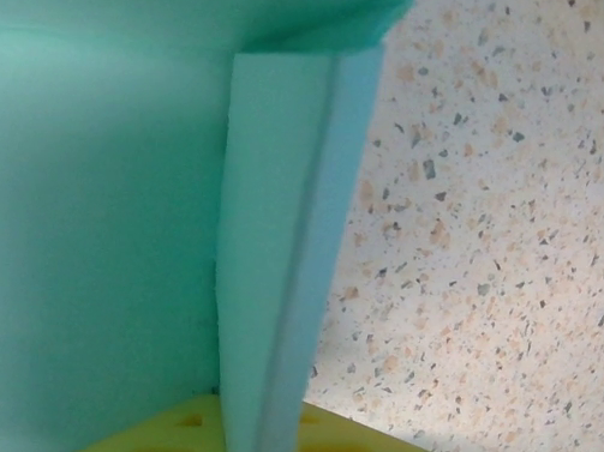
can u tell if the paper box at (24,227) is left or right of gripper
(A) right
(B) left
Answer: (B)
